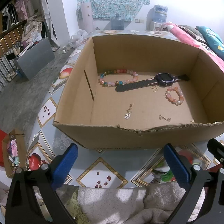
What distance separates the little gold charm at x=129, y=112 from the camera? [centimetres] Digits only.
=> 21.5
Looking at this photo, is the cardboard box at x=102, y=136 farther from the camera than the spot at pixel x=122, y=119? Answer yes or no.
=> No.
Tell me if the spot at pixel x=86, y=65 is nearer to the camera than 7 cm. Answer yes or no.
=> No.
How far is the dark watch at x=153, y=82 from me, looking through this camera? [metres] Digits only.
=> 0.252
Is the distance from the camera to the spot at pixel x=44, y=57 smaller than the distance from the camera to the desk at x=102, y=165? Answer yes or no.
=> No.
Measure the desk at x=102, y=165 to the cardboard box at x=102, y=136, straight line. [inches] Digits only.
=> 3.6
